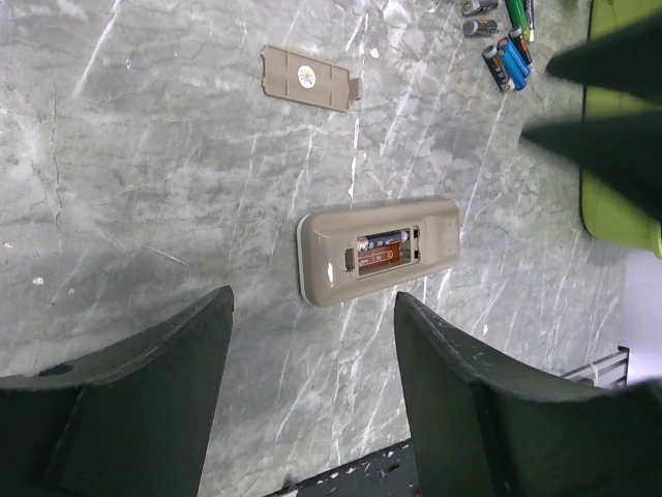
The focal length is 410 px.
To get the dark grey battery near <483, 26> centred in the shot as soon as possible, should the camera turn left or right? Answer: right
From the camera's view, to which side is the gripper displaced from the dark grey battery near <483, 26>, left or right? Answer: left
